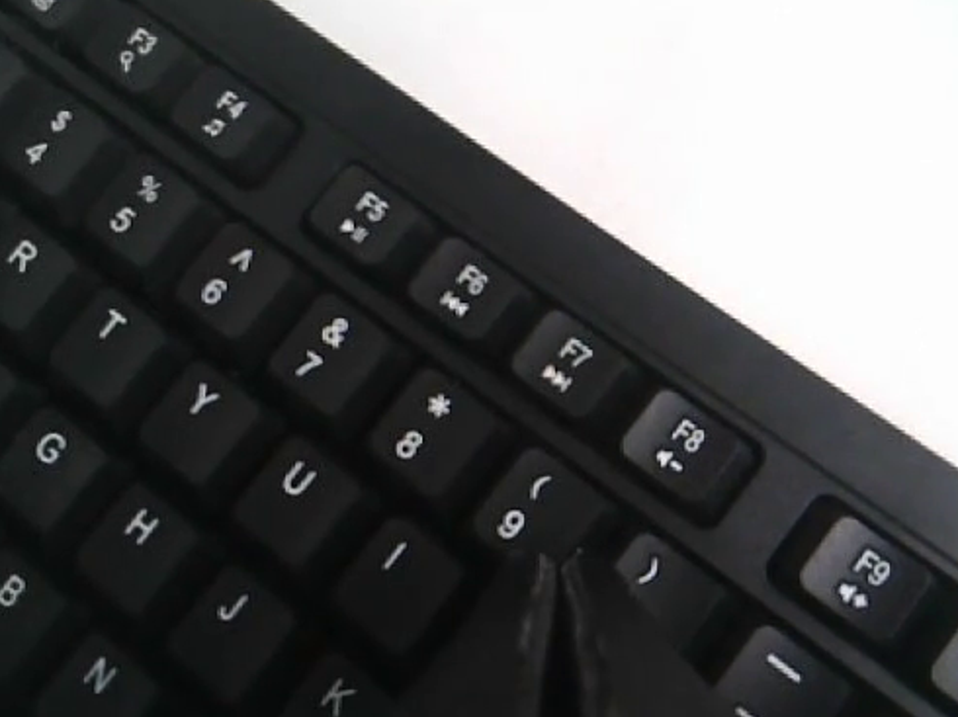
the keyboard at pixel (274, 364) forward distance from tips along the tool axis (metres):
0.032
the keyboard left/right from fingers (metres):
left: 0.040
vertical error from the tool axis to the keyboard, wrist view (metres):
up: 0.031
